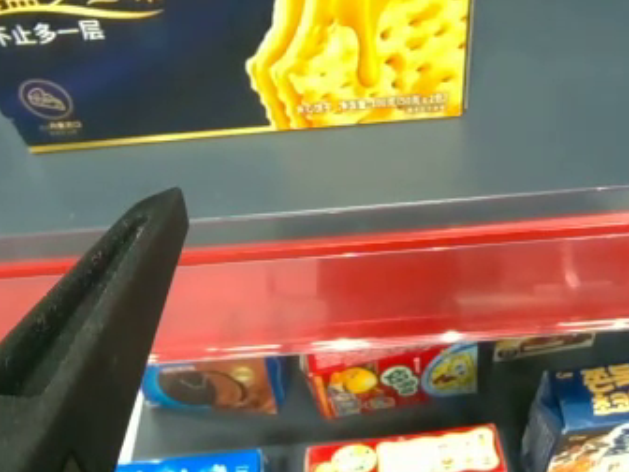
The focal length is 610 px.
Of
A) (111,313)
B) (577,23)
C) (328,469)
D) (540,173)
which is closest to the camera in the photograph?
(111,313)

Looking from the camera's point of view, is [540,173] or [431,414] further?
[431,414]

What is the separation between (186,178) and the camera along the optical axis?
8.70 inches

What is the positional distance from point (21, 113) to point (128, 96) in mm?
39

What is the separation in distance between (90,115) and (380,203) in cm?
10.8

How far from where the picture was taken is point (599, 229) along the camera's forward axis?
0.619 feet

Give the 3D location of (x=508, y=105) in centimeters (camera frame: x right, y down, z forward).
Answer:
(7.3, -4.9, 22.5)

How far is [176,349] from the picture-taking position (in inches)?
8.57

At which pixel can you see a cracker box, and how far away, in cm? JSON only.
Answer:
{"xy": [208, 19], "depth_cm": 19.7}

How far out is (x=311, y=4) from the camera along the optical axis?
7.56 inches

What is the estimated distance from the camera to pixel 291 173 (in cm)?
21.6

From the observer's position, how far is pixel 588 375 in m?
0.412

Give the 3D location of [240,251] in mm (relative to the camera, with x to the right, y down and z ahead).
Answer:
(-23, 5, 200)

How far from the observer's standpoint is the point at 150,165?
0.746 ft

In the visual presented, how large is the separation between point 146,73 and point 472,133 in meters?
0.114

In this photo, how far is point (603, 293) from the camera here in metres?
0.198

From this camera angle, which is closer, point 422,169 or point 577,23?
point 422,169

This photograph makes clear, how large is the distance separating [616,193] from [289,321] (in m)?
0.117
